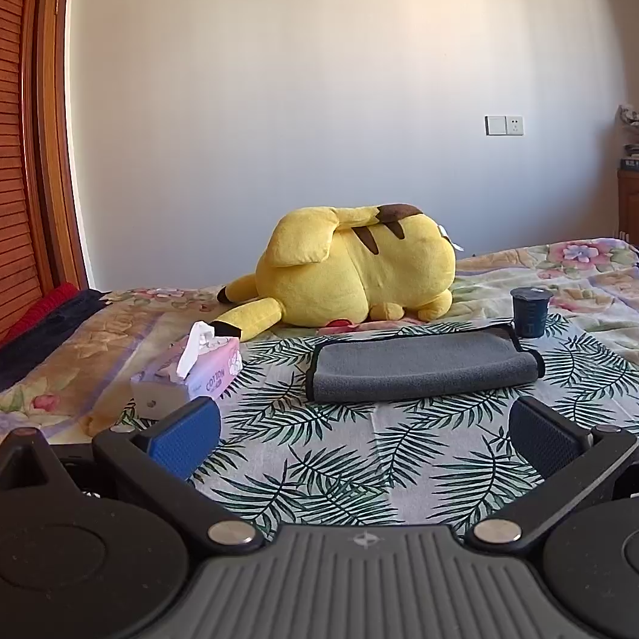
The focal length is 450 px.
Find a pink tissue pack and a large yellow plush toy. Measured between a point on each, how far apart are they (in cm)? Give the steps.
Pink tissue pack: at (157, 397), depth ≈ 46.4 cm
Large yellow plush toy: at (378, 261), depth ≈ 81.0 cm
Offset across the image ≈ 31.5 cm
Depth offset = 81.0 - 46.4 = 34.6 cm
Distance = √(offset across the image² + depth offset²) = √(31.5² + 34.6²) = 46.8 cm
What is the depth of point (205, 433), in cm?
12.5
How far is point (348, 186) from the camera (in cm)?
174.1
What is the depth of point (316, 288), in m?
0.773
